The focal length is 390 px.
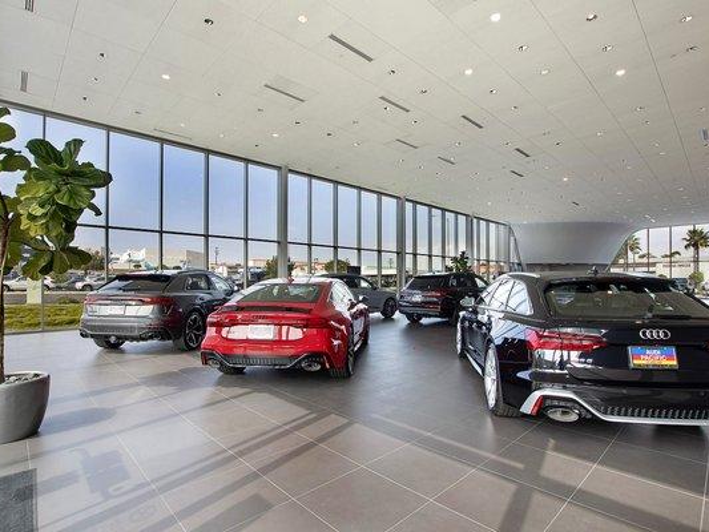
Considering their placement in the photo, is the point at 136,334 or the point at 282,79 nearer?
the point at 136,334

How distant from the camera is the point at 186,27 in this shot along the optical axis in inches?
233

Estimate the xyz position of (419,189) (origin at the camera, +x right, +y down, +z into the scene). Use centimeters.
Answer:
(285, -337, 1744)

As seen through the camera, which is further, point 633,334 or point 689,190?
point 689,190

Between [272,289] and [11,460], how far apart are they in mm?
2892

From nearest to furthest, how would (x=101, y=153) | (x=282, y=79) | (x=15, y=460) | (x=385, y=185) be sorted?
(x=15, y=460) → (x=282, y=79) → (x=101, y=153) → (x=385, y=185)

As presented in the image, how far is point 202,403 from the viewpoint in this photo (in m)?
3.81

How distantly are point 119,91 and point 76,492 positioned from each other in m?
8.08

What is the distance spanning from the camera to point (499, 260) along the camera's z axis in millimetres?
29802

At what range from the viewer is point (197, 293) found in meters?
6.60

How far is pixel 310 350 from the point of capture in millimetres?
4053

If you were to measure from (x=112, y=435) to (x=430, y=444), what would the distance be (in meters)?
2.46

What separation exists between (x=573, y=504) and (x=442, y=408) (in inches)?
62.6

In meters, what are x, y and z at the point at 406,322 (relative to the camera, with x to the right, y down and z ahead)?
(1.36, 1.49, 10.46)

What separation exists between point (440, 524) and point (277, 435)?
58.9 inches

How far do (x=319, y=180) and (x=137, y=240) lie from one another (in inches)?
284

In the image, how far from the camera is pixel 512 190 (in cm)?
1784

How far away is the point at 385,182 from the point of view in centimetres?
1609

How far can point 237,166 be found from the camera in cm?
1271

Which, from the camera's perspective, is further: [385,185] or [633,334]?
[385,185]

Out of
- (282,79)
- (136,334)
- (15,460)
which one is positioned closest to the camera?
(15,460)

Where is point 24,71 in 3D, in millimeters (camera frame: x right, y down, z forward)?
(-5978, -3529, 7006)

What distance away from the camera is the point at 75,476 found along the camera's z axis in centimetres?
242
